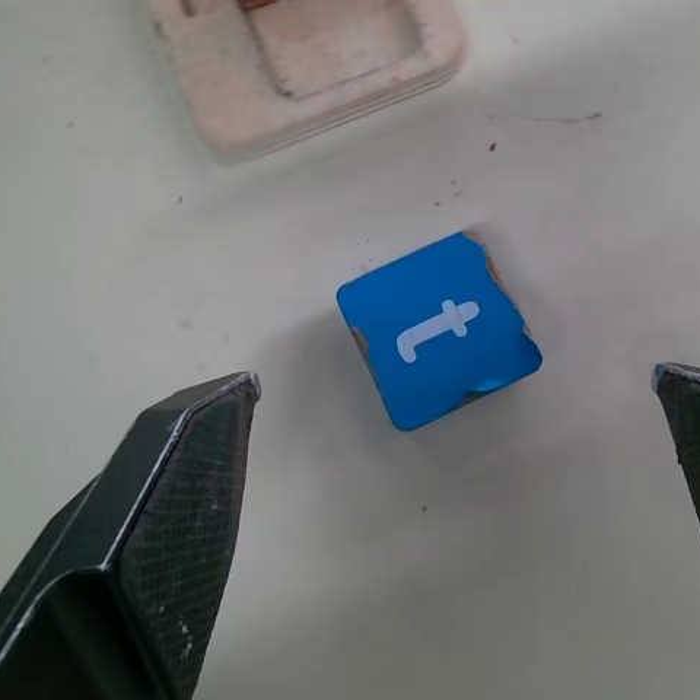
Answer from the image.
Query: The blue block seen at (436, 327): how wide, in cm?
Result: 2.9 centimetres
